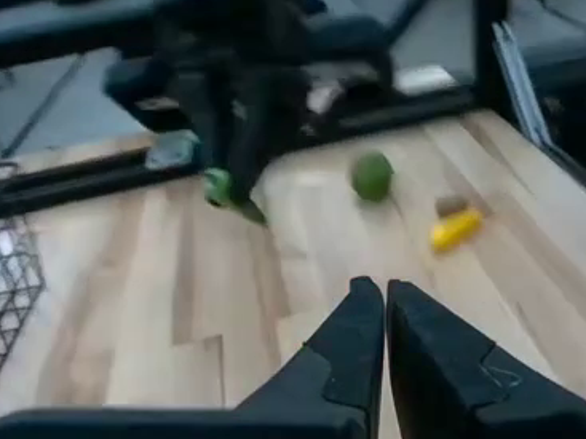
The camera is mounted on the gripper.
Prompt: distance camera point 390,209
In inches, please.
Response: 20.4 inches

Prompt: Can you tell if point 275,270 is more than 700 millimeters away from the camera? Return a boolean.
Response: false

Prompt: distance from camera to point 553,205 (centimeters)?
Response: 47.6 centimeters

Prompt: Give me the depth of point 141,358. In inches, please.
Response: 16.6 inches

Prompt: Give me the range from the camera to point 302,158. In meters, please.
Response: 0.642 meters

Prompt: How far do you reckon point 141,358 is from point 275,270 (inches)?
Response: 5.3 inches

